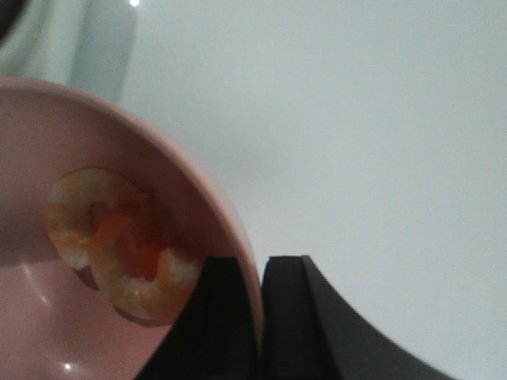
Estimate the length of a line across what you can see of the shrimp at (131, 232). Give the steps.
Actual span ≈ 3.5 cm
Edge pixels: (92, 275), (154, 208)
Span in the image = √((154 - 92)² + (275 - 208)²) = 91 px
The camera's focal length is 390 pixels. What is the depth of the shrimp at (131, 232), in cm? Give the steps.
Depth = focal length · actual span / span in the image = 390 · 3.5 / 91 = 15.0 cm
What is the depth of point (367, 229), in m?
0.274
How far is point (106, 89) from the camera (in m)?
0.258
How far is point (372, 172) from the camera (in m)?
0.278
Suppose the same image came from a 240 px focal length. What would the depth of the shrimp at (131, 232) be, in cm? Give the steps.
Depth = focal length · actual span / span in the image = 240 · 3.5 / 91 = 9.2 cm
